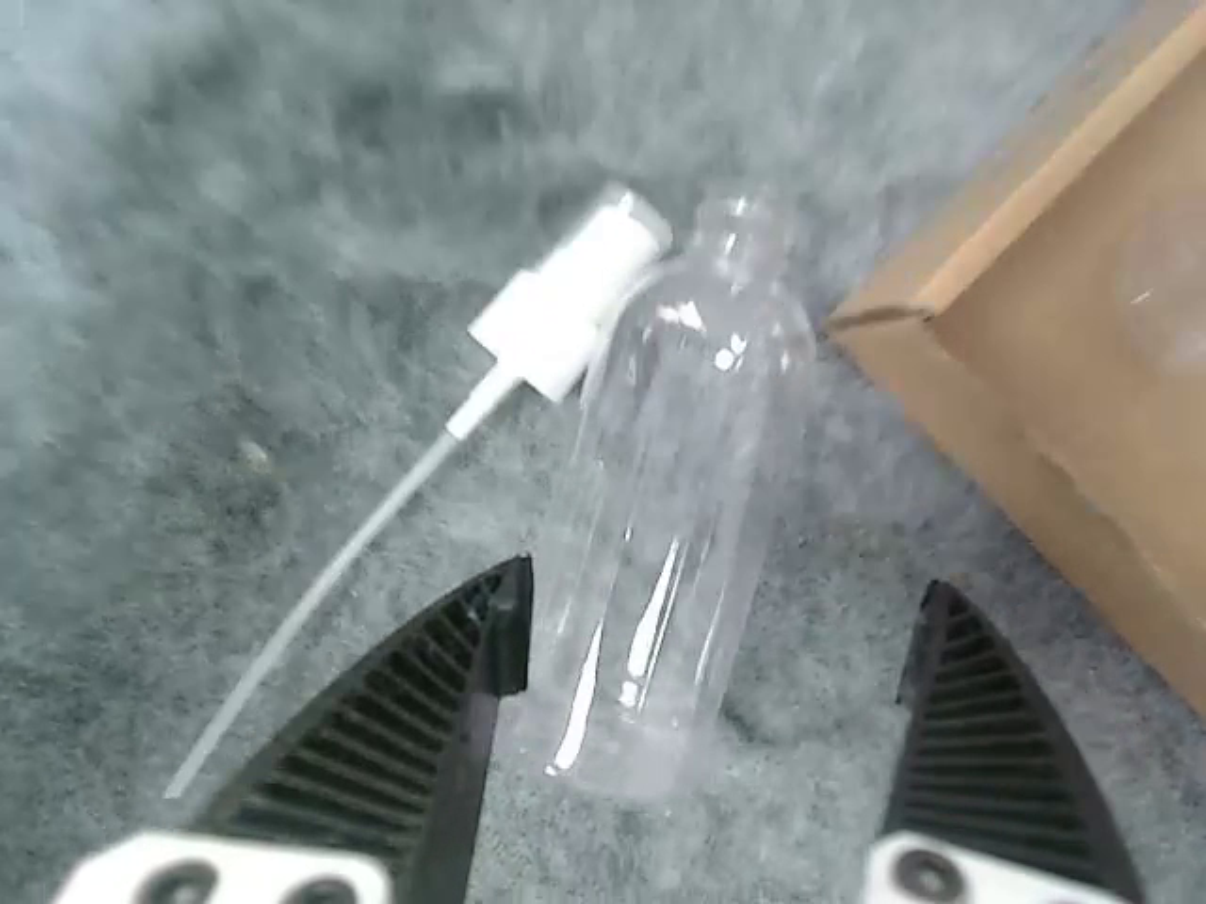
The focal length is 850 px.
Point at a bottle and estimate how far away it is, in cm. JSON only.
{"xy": [654, 537], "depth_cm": 18.7}
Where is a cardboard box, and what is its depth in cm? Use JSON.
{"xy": [999, 330], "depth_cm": 18.5}
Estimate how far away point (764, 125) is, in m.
0.184
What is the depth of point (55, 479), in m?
0.185
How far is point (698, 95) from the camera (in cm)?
18.3
